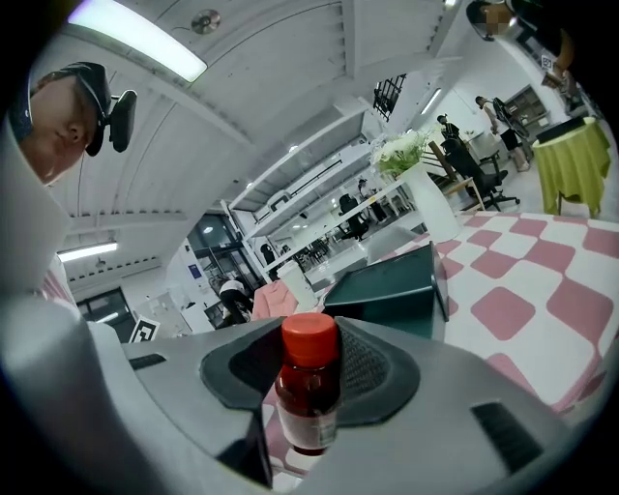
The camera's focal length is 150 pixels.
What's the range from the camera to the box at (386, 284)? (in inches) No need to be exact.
approx. 10 in
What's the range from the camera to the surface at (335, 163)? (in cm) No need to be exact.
approx. 534 cm
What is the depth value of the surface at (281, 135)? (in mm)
approx. 1976 mm
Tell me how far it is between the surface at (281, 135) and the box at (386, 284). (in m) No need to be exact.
approx. 2.59 m
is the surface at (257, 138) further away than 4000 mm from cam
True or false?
false
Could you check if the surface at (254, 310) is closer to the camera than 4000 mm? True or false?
true
